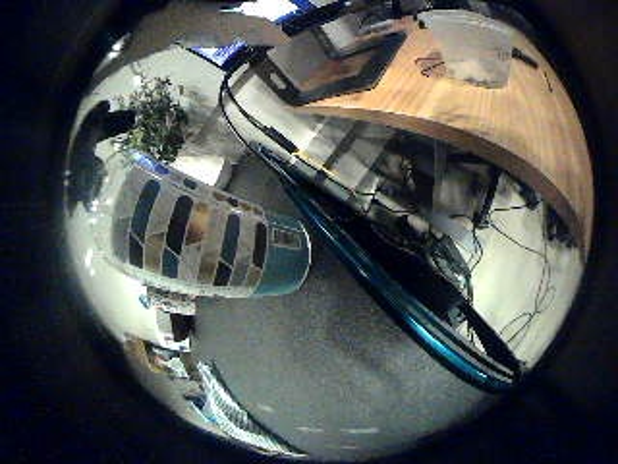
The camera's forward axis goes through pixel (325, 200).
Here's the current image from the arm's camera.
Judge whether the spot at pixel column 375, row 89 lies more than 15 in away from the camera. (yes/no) no
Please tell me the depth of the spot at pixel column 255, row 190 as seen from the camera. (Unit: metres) 0.230
